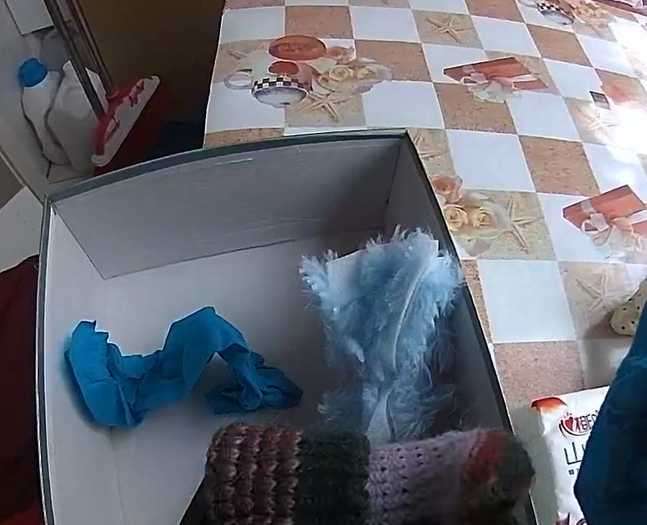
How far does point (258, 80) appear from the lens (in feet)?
1.424

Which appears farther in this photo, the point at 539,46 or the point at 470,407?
the point at 539,46

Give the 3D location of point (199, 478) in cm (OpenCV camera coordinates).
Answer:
(-7.4, 12.4, 27.0)

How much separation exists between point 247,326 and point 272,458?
229mm

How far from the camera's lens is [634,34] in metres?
0.530

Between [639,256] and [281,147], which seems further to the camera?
[639,256]

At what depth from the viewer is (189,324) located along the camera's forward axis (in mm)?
257

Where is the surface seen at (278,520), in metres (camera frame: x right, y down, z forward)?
(-0.008, 0.046, 0.082)

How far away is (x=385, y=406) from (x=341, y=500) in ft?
0.506

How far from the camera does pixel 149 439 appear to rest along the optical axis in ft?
0.917

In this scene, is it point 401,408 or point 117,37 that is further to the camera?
point 117,37

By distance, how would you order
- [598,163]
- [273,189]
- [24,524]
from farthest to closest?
[24,524]
[598,163]
[273,189]

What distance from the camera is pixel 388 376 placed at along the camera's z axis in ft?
0.765

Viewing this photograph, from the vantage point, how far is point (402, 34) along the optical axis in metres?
0.477

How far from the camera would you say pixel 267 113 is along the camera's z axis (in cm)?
41.3

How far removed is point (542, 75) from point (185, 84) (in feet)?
2.510

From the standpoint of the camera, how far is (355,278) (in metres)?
0.239

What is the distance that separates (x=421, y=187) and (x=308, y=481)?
0.654 feet

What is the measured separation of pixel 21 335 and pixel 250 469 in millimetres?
588

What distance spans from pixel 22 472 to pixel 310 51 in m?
0.560

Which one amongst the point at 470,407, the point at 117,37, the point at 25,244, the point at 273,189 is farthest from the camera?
the point at 117,37

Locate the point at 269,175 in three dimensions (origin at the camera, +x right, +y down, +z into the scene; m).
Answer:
(-0.031, -0.051, 0.288)

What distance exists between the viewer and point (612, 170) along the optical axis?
1.330 feet
